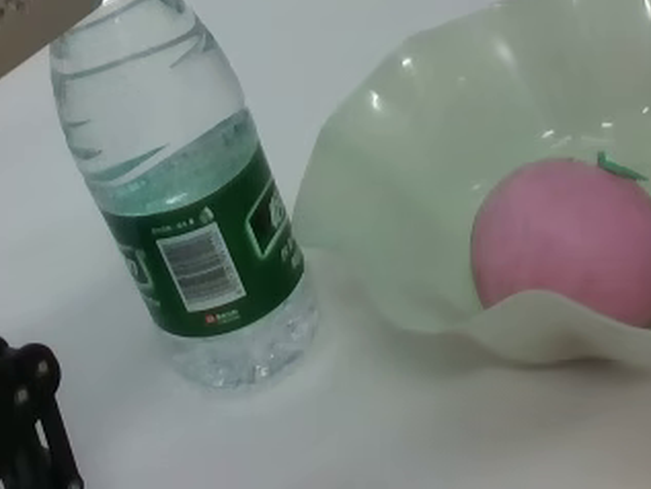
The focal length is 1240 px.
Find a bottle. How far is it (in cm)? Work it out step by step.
Location: (159, 128)
Opposite edges: (84, 176), (243, 100)
Span in pixels = √((243 - 84)² + (176 - 100)²) = 176 px
Physical span ≈ 5.7 cm
Depth = focal length × physical span / span in pixels = 1240 × 5.7 / 176 = 40.2 cm
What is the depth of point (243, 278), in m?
0.416
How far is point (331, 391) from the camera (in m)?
0.428
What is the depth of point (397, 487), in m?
0.382
